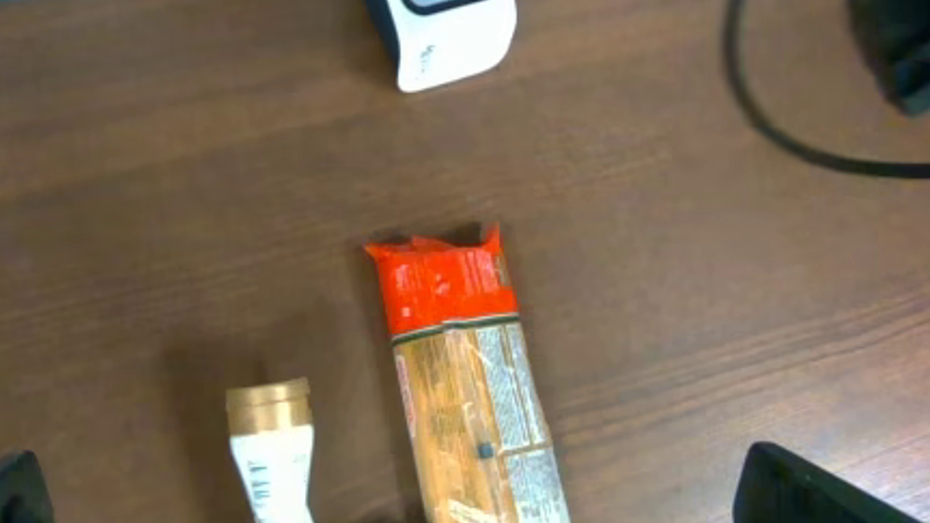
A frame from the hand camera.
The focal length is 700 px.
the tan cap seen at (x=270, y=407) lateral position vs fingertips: left by 3 in
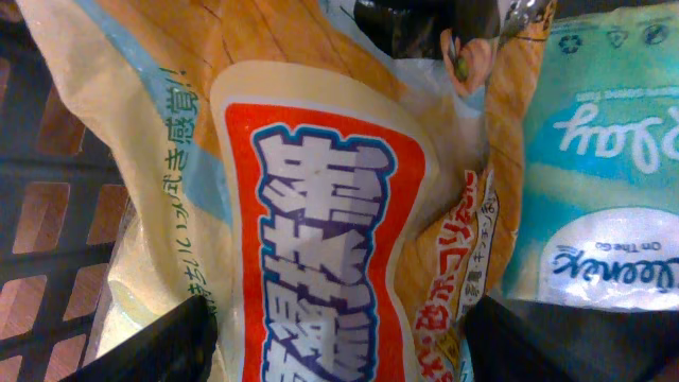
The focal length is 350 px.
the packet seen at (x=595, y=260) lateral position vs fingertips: right by 3 in
